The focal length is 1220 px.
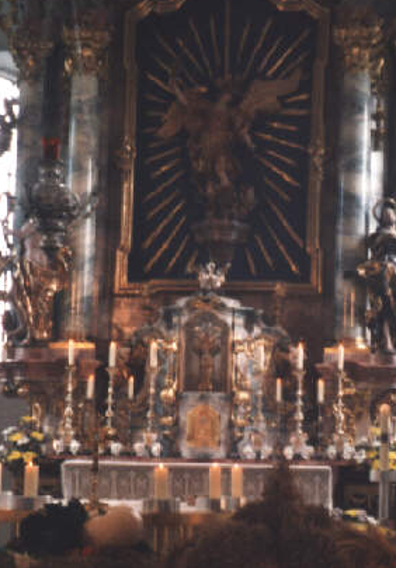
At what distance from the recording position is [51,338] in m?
13.2

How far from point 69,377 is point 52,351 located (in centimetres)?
49

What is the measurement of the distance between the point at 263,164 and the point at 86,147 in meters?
1.97

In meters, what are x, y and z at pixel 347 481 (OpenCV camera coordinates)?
(1.48, 1.96, 11.96)

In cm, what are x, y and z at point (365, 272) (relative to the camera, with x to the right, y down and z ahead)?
(174, -12, 1262)

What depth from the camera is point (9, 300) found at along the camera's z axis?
13148mm

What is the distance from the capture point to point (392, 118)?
13.5 metres

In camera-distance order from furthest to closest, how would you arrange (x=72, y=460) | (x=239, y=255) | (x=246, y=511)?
(x=239, y=255), (x=72, y=460), (x=246, y=511)

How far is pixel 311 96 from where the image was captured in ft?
44.7

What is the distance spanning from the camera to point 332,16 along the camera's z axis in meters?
13.6

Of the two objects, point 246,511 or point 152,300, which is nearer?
point 246,511

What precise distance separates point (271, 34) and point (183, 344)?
377 centimetres

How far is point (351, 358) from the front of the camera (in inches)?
496

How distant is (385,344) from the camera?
1258 centimetres

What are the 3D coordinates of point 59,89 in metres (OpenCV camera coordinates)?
(-1.57, -2.21, 13.85)

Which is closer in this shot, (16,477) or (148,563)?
(148,563)

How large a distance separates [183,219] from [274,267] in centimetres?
116

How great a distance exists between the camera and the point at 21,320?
13056mm

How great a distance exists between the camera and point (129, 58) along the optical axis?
1388 centimetres

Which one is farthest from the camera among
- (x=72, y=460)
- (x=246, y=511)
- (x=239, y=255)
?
(x=239, y=255)

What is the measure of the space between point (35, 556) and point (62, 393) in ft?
28.8

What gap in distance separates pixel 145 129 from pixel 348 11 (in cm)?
261
